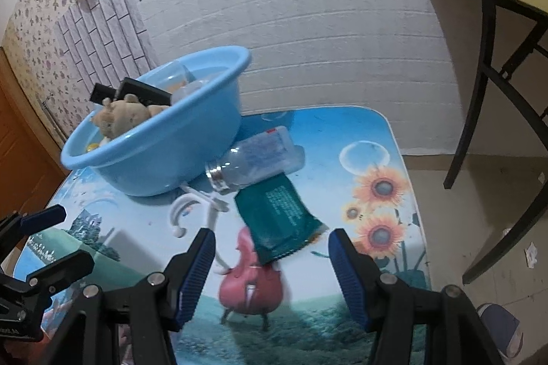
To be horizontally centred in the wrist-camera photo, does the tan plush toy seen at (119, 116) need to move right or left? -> right
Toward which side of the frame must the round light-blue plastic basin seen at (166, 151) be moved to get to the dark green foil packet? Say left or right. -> right
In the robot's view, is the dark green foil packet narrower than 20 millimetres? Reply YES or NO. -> NO
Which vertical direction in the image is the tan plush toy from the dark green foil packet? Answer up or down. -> up
